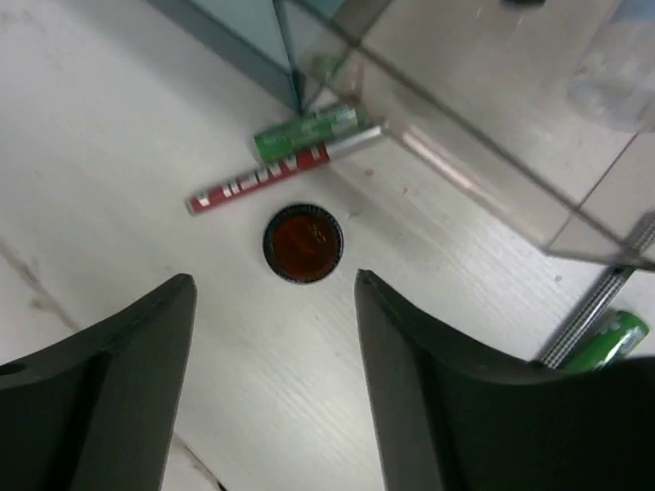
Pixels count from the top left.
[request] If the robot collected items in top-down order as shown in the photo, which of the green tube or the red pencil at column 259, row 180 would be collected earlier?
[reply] The red pencil
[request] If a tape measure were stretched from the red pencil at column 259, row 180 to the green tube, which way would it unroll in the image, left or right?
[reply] Right
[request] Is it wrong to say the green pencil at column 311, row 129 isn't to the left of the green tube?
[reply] Yes
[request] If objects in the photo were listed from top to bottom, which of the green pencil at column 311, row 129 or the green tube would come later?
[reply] The green tube
